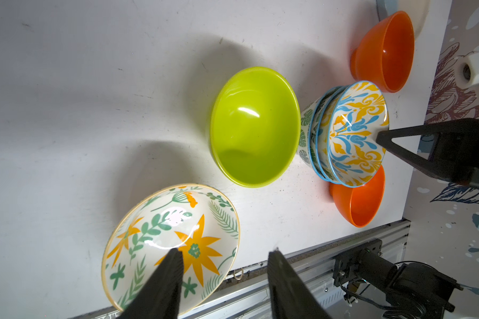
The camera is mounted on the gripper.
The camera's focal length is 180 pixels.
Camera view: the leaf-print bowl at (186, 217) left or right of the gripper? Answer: I'm going with left.
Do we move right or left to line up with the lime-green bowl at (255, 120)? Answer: Easy: right.
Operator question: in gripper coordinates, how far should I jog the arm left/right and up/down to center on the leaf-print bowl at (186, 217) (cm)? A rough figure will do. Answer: Move the gripper 5 cm left and 7 cm down.
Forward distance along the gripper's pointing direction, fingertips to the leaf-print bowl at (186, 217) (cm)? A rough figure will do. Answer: Approximately 9 cm.
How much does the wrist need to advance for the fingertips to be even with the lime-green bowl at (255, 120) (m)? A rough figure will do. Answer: Something like 0.15 m.
